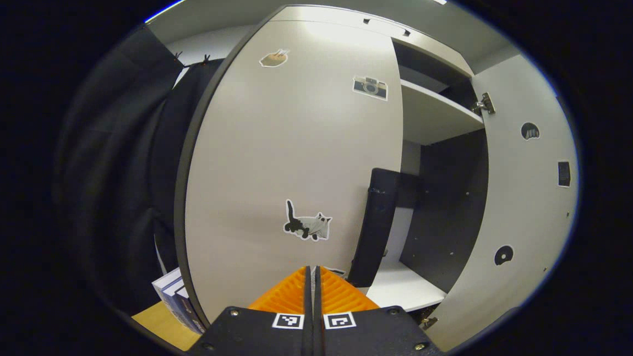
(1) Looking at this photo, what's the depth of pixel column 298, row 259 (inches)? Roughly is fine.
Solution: 7 inches from the camera.
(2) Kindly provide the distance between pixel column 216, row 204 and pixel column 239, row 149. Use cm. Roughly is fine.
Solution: About 8 centimetres, straight-line.
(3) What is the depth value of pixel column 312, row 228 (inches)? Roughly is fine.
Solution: That's 7 inches.
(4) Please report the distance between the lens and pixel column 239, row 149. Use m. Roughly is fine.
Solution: 0.18 metres, roughly.
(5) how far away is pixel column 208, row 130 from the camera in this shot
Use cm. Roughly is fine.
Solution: Approximately 18 centimetres.
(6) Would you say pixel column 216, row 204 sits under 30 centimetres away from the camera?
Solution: yes
